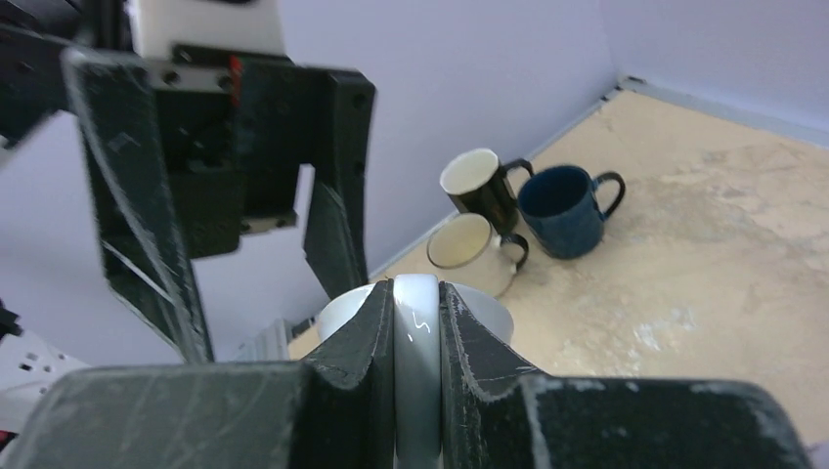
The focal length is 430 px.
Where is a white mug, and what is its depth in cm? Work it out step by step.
Location: (464, 253)
Edges: (435, 233), (515, 273)
Span in the image = √((515 - 435)² + (273 - 233)²) = 89 px
Physical span ≈ 11.5 cm
Depth = focal length × physical span / span in the image = 430 × 11.5 / 89 = 55.6 cm
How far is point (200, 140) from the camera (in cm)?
18.6
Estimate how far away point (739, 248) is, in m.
0.431
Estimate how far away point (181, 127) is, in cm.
17.8
